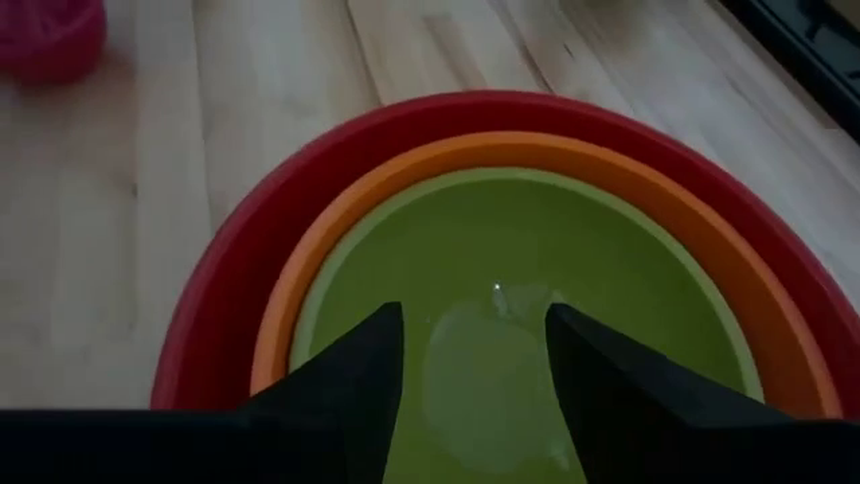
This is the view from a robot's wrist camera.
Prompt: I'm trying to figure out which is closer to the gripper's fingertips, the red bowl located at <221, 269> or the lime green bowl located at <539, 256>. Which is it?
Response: the red bowl

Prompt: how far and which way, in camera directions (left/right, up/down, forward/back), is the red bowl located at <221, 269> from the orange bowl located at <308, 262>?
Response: left by 3.1 cm, then down by 0.2 cm, then back by 1.3 cm

